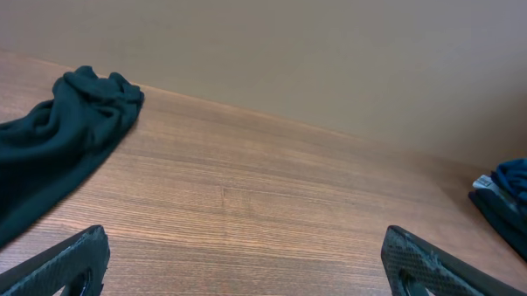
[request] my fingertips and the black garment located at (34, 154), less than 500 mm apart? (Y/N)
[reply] Y
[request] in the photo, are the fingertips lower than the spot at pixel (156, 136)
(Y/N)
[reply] Y
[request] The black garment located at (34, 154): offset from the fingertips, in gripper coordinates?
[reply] left by 208 mm, down by 62 mm, forward by 169 mm
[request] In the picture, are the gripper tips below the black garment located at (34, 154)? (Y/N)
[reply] Y
